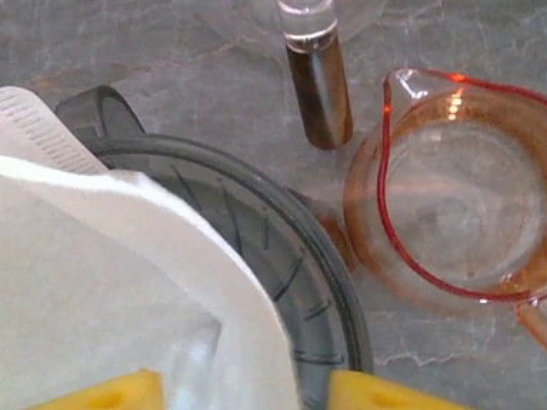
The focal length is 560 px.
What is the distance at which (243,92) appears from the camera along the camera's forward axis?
301 mm

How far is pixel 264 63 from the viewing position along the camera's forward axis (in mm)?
300

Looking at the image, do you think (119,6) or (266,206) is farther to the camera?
(119,6)

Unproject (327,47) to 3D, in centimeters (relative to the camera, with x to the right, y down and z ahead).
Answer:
(2.0, -5.9, 20.7)

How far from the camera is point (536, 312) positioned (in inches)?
8.11

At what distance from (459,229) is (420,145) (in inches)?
1.79

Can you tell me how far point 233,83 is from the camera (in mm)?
302

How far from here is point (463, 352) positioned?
10.79 inches

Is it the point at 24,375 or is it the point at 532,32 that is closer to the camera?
the point at 24,375

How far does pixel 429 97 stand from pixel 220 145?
12.4cm

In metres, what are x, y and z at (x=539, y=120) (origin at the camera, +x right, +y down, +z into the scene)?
(0.111, -0.036, 0.238)

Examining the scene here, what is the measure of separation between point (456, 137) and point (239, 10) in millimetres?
134

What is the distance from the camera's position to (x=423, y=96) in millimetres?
212

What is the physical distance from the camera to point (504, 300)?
0.191m

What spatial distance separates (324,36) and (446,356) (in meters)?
0.166

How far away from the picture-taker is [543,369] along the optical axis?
26.8cm

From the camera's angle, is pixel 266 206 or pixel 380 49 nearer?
pixel 266 206

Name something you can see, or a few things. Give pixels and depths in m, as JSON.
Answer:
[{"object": "grey dripper", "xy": [283, 250], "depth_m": 0.128}]
